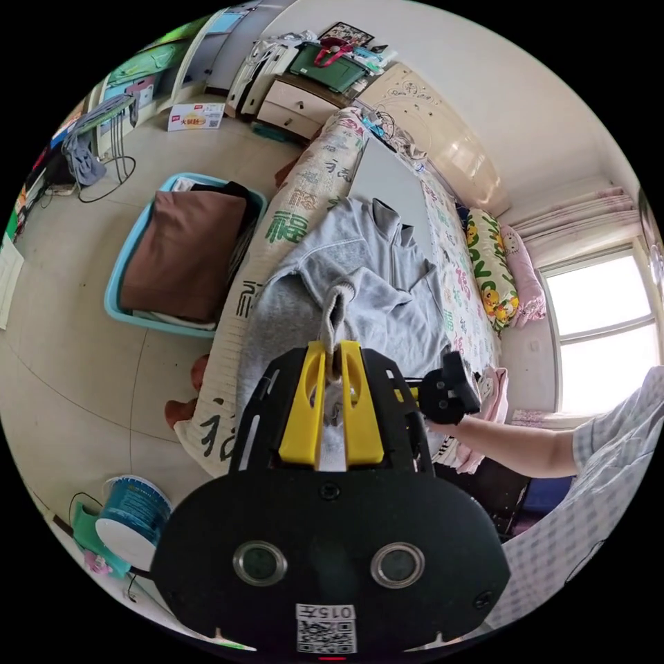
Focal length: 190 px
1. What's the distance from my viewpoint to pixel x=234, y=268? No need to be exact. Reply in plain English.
It's about 50 cm away.
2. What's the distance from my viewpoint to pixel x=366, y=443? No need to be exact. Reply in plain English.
It's about 7 cm away.
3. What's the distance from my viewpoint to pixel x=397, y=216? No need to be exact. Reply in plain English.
It's about 52 cm away.
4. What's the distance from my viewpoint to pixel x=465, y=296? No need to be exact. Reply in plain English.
It's about 96 cm away.
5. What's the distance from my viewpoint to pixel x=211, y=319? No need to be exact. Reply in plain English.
It's about 45 cm away.
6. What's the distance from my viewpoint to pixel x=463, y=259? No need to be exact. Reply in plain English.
It's about 111 cm away.
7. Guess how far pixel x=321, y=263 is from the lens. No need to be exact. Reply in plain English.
The depth is 40 cm.
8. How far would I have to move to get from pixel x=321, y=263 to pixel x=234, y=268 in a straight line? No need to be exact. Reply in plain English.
Around 28 cm.
